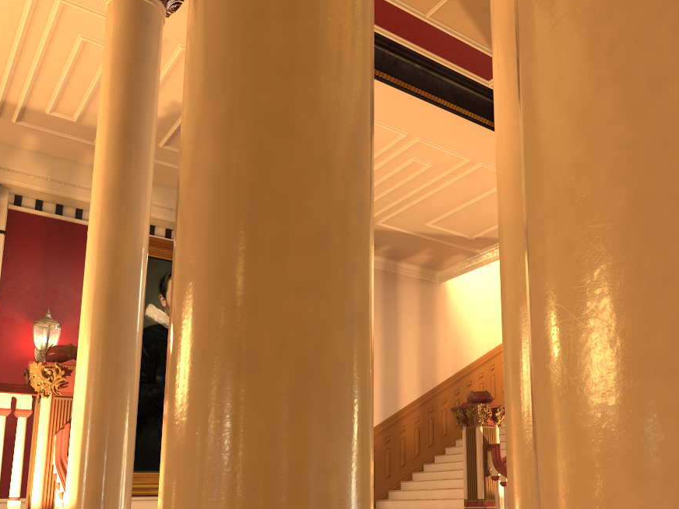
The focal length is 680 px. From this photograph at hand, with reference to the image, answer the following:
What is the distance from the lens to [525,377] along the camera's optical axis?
5.02ft

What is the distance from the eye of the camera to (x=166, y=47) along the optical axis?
6.94 m

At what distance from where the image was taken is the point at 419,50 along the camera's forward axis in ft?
21.7

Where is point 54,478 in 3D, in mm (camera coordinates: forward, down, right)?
(4748, 1556, -1960)

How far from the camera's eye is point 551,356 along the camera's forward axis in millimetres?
466

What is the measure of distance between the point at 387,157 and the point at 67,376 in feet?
16.2

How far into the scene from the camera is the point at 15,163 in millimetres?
8701

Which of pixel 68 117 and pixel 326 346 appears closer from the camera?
pixel 326 346

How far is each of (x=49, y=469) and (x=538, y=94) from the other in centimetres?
509

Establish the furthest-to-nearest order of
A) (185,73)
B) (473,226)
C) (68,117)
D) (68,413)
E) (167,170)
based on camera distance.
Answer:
(473,226)
(167,170)
(68,117)
(68,413)
(185,73)

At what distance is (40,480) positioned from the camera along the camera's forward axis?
4.77 meters

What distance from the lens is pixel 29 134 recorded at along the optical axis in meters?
8.49

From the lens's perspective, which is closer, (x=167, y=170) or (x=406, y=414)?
(x=167, y=170)

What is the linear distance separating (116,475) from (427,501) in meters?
6.64

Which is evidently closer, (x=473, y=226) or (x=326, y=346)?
(x=326, y=346)

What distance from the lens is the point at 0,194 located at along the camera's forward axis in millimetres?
8784

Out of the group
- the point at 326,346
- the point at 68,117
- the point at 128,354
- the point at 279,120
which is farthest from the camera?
the point at 68,117

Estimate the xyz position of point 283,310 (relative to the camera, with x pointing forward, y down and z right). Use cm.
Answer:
(105, 9, -8)

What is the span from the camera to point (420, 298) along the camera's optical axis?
12345 mm

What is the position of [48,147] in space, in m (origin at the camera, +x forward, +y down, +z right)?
(8.76, -1.21, -3.42)

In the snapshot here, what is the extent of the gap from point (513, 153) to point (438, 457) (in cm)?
1040

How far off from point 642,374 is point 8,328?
904 centimetres

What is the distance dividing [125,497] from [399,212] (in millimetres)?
6953
